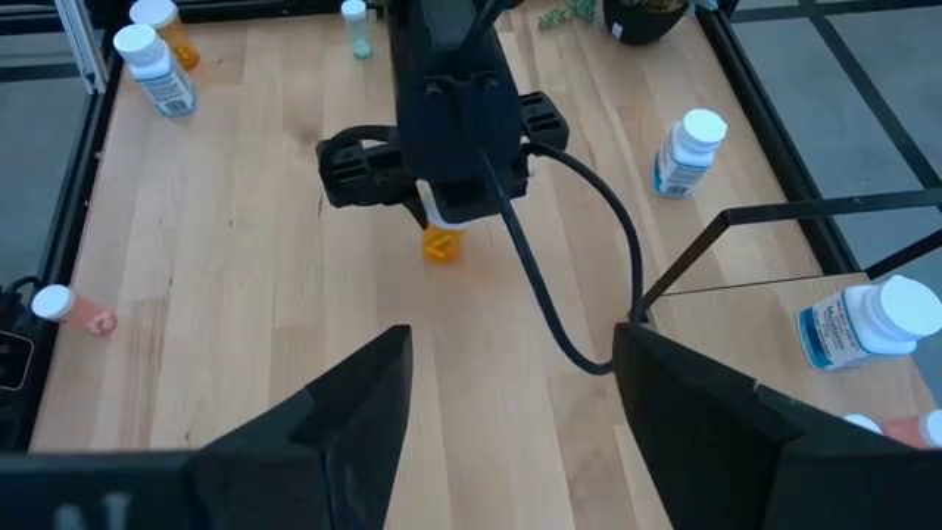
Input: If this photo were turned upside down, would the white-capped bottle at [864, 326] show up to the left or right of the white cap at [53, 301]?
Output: Left.
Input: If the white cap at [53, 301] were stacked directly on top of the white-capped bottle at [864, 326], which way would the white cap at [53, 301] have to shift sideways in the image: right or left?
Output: Right.
